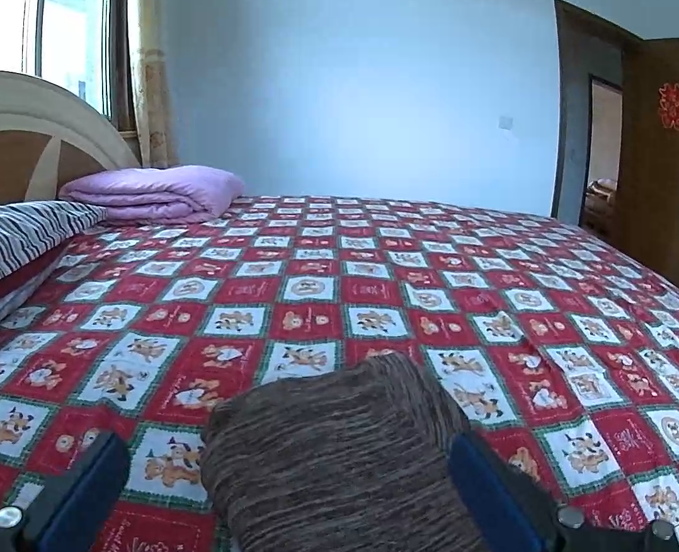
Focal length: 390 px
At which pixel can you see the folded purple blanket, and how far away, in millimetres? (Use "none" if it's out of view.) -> (x=159, y=191), 872 mm
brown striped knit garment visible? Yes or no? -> yes
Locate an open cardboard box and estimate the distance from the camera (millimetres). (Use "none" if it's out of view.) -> none
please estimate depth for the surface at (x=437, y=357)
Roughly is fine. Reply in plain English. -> Measured from the camera, the surface at (x=437, y=357) is 409 mm away.
